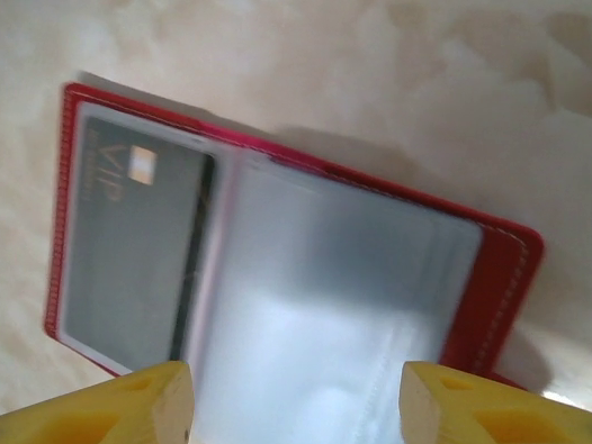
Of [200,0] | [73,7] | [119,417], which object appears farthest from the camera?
[73,7]

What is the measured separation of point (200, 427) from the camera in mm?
157

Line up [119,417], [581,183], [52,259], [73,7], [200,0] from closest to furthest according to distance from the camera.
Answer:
[119,417] < [581,183] < [200,0] < [73,7] < [52,259]

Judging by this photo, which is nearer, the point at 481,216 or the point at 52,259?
the point at 481,216

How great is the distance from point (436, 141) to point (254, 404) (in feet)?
0.325

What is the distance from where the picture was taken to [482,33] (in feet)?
0.339

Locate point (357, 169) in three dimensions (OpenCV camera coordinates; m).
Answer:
(0.017, -0.015, 0.123)

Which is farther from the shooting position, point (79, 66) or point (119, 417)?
point (79, 66)

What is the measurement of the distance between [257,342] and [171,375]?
0.058 m

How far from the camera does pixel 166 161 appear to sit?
139 mm

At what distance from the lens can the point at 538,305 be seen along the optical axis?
11.1cm

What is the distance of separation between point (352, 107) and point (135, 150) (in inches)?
2.83

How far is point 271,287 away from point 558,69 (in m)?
0.092

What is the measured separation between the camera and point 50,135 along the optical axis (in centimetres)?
17.0

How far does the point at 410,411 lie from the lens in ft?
0.288

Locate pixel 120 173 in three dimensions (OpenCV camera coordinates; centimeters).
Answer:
(-5.8, -1.6, 14.7)

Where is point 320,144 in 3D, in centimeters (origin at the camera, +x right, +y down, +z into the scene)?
(0.7, -2.2, 12.6)

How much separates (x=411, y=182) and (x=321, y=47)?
4.4cm

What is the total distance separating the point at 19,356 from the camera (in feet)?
0.688

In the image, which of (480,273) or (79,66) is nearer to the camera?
(480,273)

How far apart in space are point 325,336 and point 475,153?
0.211 feet

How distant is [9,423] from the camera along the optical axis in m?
0.066

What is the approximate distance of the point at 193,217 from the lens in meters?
0.141
